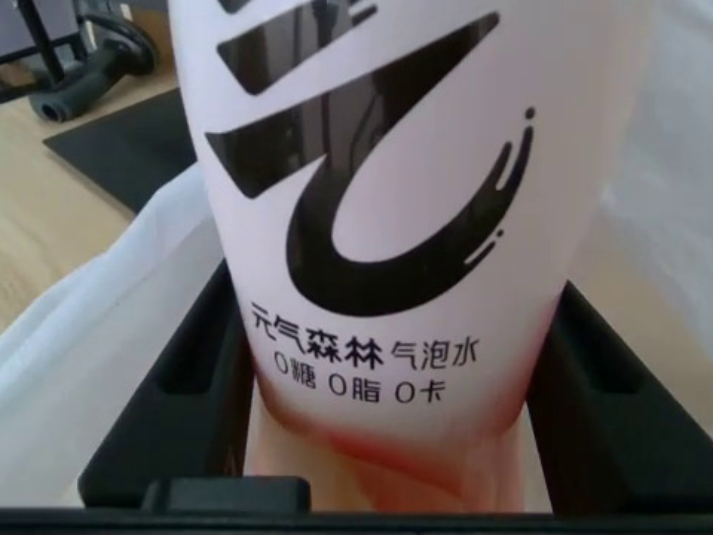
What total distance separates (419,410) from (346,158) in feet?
0.144

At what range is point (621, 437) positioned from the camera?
0.070 m

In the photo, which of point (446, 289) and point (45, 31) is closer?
point (446, 289)

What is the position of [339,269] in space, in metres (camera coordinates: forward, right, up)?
(0.066, -0.002, 0.000)

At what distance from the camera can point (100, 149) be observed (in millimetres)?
412

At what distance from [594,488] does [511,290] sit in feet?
0.107

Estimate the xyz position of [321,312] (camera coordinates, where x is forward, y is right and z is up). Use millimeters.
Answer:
(70, -5, -7)

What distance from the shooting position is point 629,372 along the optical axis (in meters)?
0.082

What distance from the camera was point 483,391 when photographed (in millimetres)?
80

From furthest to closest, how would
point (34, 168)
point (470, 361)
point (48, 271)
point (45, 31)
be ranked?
point (45, 31) → point (34, 168) → point (48, 271) → point (470, 361)

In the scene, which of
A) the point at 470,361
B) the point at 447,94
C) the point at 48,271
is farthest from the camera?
the point at 48,271

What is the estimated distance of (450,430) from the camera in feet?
0.272

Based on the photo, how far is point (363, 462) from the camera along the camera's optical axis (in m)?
0.088

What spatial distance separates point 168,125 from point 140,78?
13.3 centimetres

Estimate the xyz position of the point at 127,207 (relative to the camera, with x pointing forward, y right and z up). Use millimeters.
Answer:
(349, -168, 44)

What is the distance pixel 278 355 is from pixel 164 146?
0.380m

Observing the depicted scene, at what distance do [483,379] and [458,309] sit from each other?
0.055 ft

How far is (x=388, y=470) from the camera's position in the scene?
0.288 feet

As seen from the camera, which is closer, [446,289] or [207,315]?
[446,289]

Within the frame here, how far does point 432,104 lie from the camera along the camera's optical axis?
5.3cm

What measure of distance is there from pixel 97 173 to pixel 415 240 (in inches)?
15.54

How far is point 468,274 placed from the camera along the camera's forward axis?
0.066m

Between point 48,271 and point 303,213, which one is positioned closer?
point 303,213
